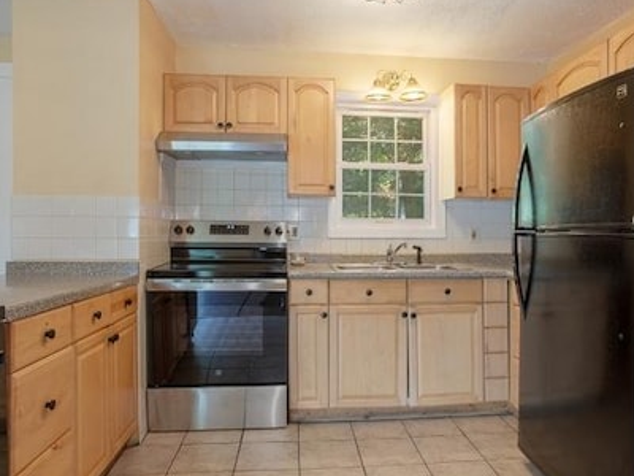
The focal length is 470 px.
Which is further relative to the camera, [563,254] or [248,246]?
[248,246]

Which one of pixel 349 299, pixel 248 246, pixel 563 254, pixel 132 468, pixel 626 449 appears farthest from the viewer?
pixel 248 246

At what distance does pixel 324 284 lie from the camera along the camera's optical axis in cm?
271

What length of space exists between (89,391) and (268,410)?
1.04m

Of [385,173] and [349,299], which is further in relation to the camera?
[385,173]

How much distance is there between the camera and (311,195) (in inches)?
123

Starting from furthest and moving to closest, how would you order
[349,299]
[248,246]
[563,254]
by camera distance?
[248,246]
[349,299]
[563,254]

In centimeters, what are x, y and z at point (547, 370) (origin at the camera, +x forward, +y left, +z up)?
(191, -98, -56)

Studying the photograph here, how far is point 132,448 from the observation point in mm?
2452

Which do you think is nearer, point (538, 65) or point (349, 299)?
point (349, 299)

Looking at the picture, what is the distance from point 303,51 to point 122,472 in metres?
2.73

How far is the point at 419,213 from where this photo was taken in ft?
11.2

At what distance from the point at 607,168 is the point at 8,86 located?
11.2ft

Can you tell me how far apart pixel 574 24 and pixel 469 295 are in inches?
70.1

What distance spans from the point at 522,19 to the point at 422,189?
1.25 m

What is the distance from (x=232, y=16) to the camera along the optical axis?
2.79 m

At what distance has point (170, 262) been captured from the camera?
3.10m

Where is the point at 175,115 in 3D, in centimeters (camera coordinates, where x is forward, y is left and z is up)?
(301, 89, 77)

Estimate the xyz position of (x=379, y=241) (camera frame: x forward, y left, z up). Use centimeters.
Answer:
(334, -46, -3)

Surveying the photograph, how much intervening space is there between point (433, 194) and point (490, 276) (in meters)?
0.87

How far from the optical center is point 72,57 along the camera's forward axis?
2.47 meters

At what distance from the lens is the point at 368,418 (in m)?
2.77

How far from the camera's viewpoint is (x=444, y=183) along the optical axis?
3.29 metres
